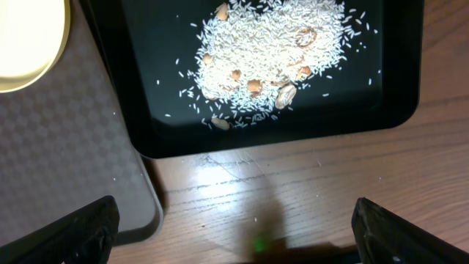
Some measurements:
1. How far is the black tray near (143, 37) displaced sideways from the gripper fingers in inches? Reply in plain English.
Approximately 3.6 in left.
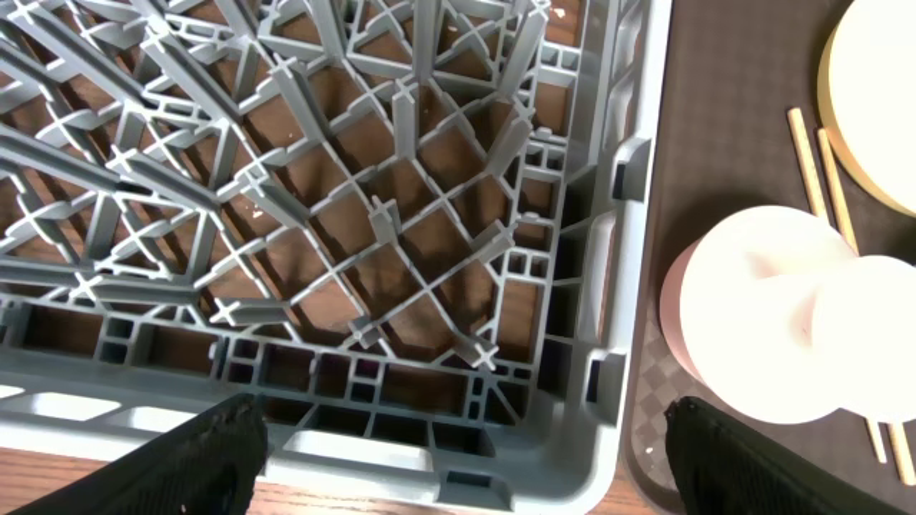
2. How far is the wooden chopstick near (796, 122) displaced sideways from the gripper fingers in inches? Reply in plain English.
Approximately 9.1 in right.
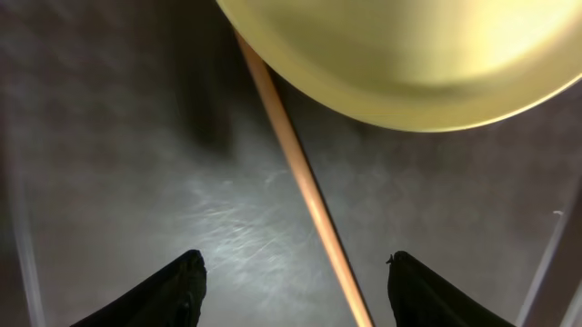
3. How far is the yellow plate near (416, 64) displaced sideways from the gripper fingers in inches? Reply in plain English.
Approximately 2.1 in right.
